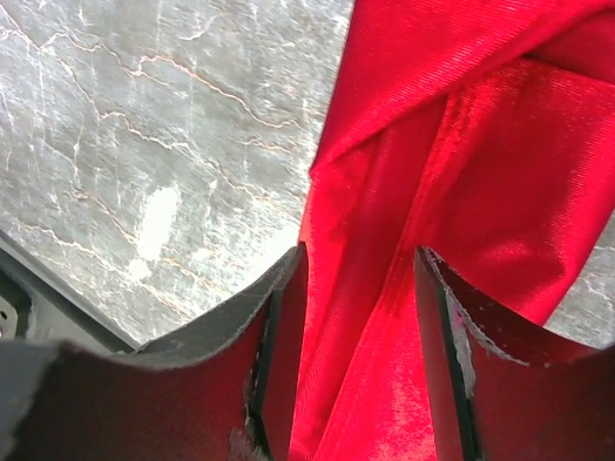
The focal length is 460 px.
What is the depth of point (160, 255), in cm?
21.7
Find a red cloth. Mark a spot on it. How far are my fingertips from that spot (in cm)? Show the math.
Where the fingertips would meet: at (360, 257), depth ≈ 14.9 cm
Red cloth: at (500, 107), depth ≈ 12.8 cm
Ahead = object depth - fingertip depth = 12.8 - 14.9 = -2.1 cm
Right of the fingertips ≈ 3.9 cm
Down from the fingertips ≈ -4.5 cm
Total distance = √(ahead² + right² + down²) = √((-2.1)² + 3.9² + (-4.5)²) = 6.3 cm
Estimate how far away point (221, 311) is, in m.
0.094
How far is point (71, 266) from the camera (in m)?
0.248
